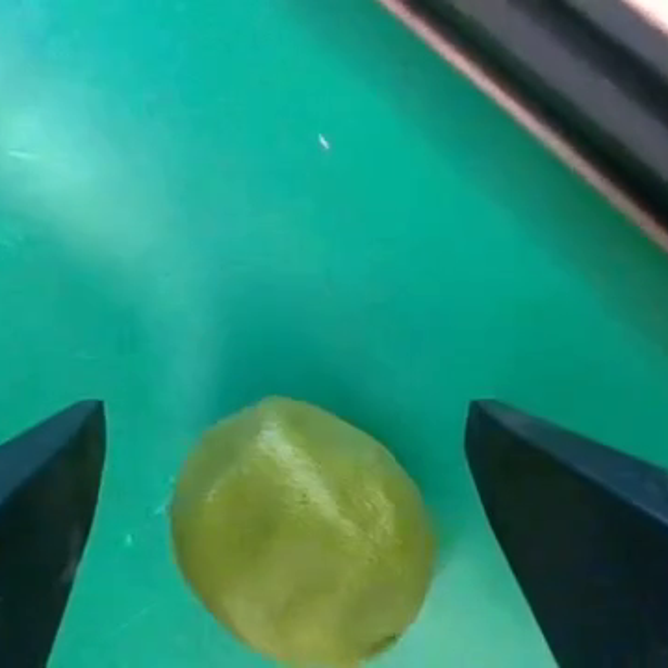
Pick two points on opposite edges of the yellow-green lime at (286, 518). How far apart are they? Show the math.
Real size: about 5.4 cm
Endpoints: (203, 435), (402, 634)
Size in the image = sqrt((402 - 203)^2 + (634 - 435)^2) = 281 px
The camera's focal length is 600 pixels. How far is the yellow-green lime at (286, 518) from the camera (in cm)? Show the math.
Depth = focal length * real size / size in the image = 600 * 5.4 / 281 = 11.5 cm
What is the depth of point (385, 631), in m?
0.111
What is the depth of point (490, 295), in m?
0.137
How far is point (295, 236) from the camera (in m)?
0.152
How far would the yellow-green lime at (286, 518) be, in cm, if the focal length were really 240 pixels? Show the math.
Depth = focal length * real size / size in the image = 240 * 5.4 / 281 = 4.6 cm
